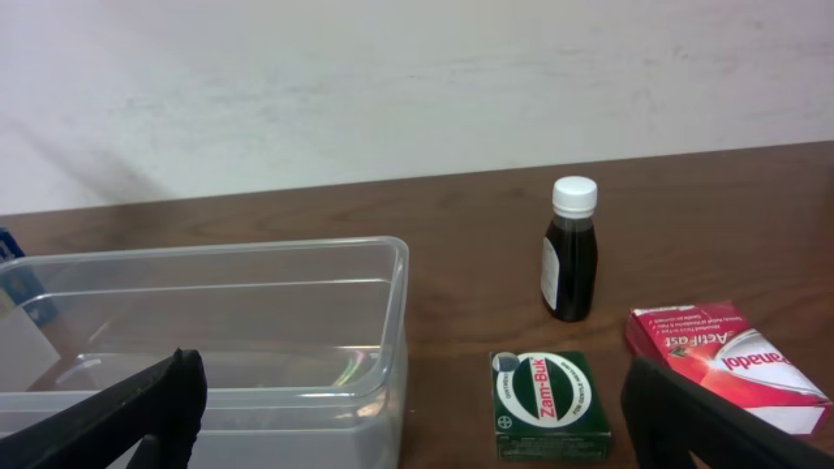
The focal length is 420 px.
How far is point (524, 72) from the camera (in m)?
0.531
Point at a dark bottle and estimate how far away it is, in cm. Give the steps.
Pixel: (570, 250)
Opposite edges: (542, 248), (597, 250)
Span in pixels = sqrt((597 - 542)^2 + (250 - 248)^2) = 55 px
True span: about 3.9 cm
Distance = focal length * true span / span in pixels = 420 * 3.9 / 55 = 29.8 cm
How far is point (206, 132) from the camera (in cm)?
57.6
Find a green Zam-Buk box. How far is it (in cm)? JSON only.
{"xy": [547, 404], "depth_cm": 24.8}
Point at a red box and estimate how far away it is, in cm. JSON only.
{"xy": [722, 365], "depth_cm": 24.8}
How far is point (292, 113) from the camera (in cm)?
56.1
